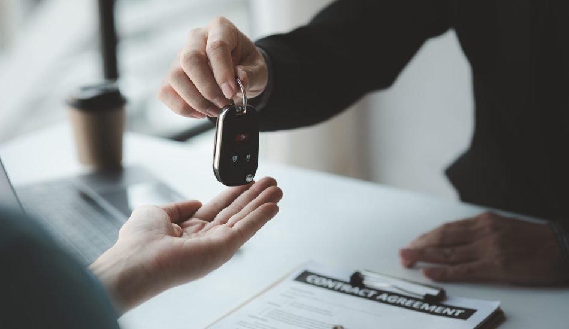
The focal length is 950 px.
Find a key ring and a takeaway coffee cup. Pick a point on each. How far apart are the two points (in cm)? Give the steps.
Key ring: pixel (244, 98), depth ≈ 76.3 cm
Takeaway coffee cup: pixel (98, 124), depth ≈ 116.9 cm
Offset in the image plane ≈ 19.7 cm
Depth offset = 116.9 − 76.3 = 40.6 cm
Straight-line distance = √(offset in the image plane² + depth offset²) = √(19.7² + 40.6²) = 45.1 cm
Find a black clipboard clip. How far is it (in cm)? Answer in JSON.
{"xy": [398, 285], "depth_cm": 83.7}
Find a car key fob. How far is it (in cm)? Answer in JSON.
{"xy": [236, 144], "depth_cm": 76.8}
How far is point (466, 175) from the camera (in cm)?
114.5
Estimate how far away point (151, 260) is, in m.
0.712
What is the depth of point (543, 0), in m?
1.019
